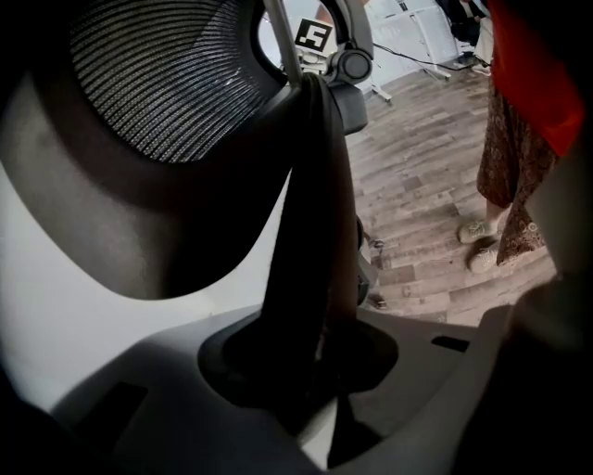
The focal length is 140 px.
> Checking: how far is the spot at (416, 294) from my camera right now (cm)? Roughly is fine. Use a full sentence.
By my estimate, the spot at (416, 294) is 64 cm from the camera.
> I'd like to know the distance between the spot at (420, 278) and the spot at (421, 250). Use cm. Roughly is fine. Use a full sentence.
The distance separating the spot at (420, 278) and the spot at (421, 250) is roughly 17 cm.
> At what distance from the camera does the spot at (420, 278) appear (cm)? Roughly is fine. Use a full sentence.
The range from the camera to the spot at (420, 278) is 66 cm.
